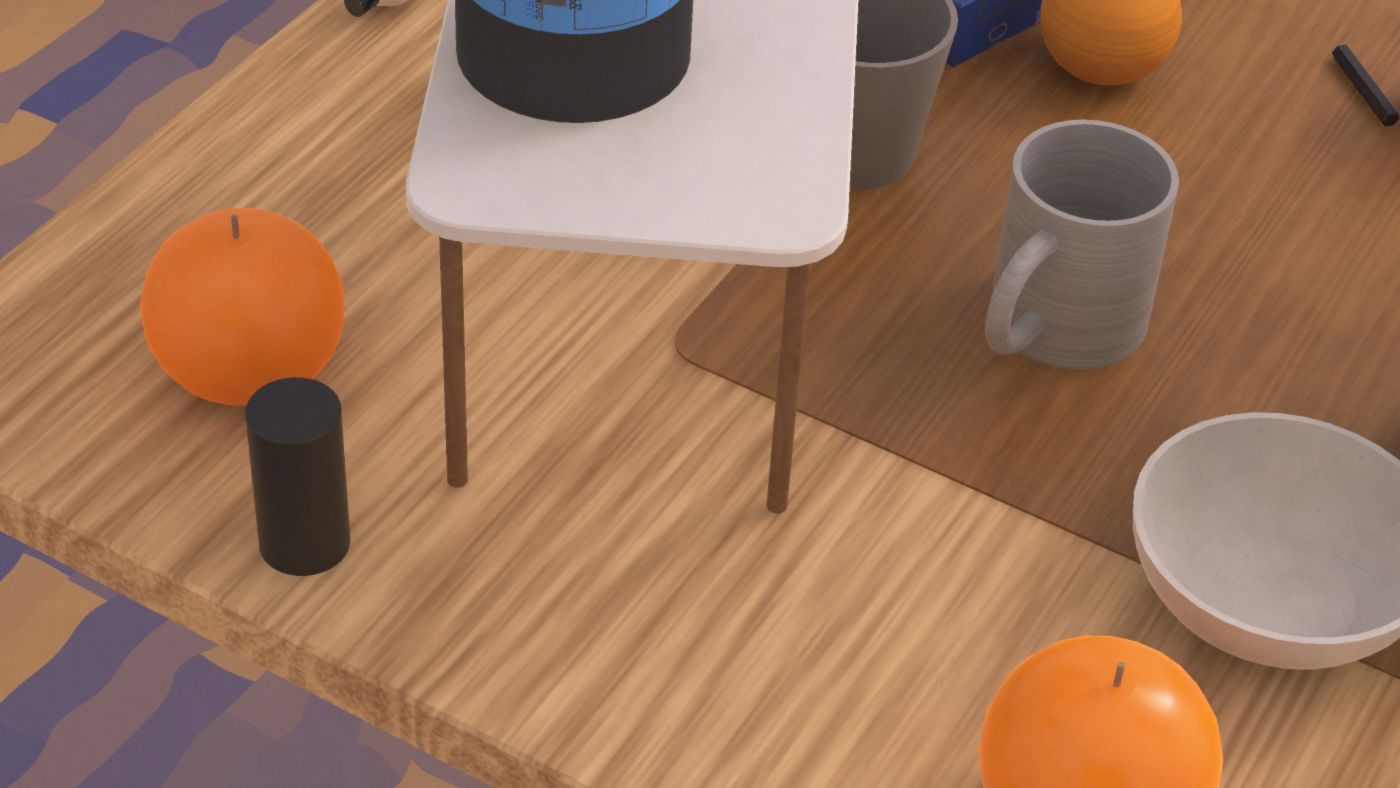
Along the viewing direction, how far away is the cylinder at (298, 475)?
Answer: Maybe 97.5 centimeters.
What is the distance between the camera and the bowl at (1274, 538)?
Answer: Roughly 104.2 centimeters.
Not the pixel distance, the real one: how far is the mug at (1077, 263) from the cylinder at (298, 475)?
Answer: roughly 32.3 centimeters
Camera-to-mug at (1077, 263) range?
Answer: The depth is 107.2 centimeters.
